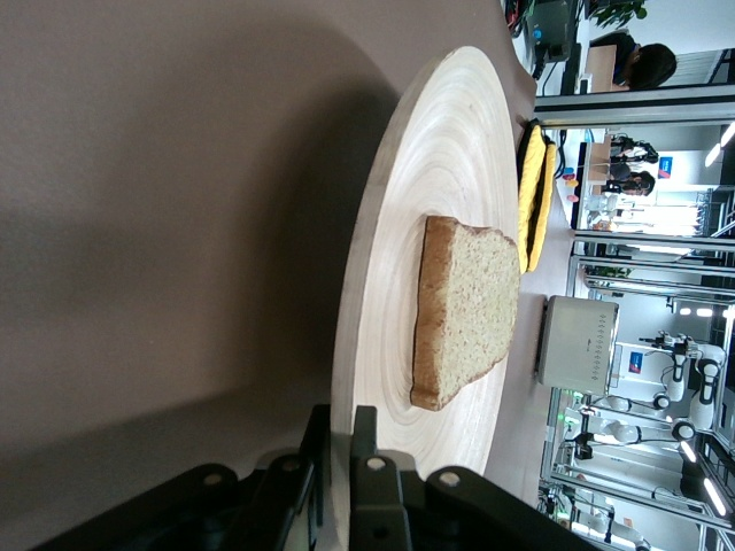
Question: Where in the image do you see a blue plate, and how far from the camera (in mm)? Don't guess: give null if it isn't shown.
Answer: null

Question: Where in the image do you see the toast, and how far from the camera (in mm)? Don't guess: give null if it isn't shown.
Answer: 465,310, 241 mm

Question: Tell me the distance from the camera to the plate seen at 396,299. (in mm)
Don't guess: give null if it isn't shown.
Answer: 208 mm, roughly.

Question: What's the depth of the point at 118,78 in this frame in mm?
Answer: Maybe 133 mm.

